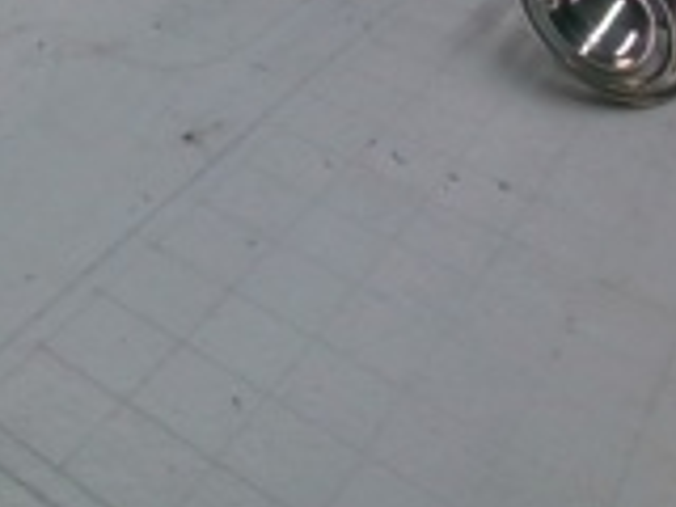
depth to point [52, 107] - 0.26 metres
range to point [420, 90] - 0.29 metres
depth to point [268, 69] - 0.28 metres
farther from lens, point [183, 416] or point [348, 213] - Point [348, 213]
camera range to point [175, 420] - 0.19 metres
